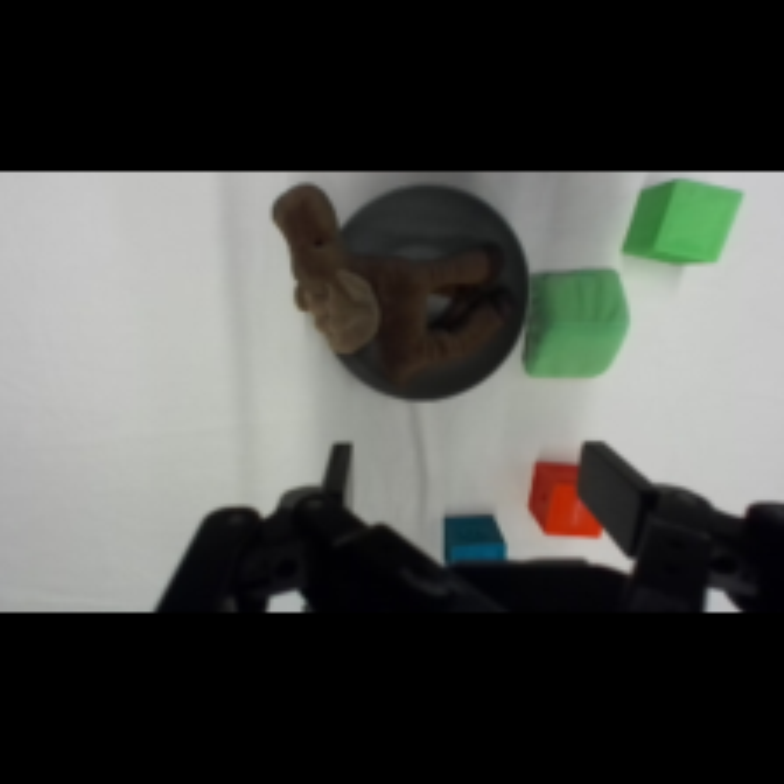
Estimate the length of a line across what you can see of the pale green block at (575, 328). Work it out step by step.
True span ≈ 9.8 cm
Edge pixels: (575, 271), (575, 376)
Apparent span = 376 − 271 = 105 px
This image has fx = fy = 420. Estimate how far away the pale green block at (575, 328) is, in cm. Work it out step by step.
Depth = focal length × true span ÷ apparent span = 420 × 9.8 ÷ 105 = 39.2 cm
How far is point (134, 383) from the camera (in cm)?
43.1
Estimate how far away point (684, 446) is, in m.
0.45
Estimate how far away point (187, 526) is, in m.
0.47
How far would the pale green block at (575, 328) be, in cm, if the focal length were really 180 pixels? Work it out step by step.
Depth = focal length × true span ÷ apparent span = 180 × 9.8 ÷ 105 = 16.8 cm
